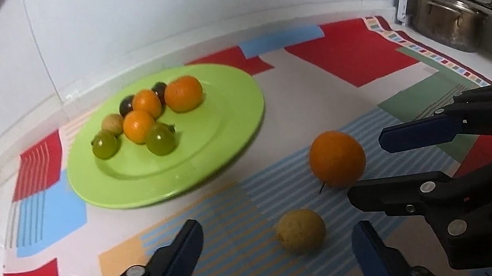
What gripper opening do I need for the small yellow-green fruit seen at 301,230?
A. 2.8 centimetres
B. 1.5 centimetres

A.

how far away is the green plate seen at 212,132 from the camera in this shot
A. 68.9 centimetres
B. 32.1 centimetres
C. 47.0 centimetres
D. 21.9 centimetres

D.

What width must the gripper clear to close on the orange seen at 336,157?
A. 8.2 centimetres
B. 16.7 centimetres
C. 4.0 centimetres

C.

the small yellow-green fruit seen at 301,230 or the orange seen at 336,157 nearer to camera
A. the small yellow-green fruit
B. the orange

A.

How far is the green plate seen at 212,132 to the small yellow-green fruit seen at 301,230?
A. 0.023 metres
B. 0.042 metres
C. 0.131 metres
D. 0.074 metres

C.

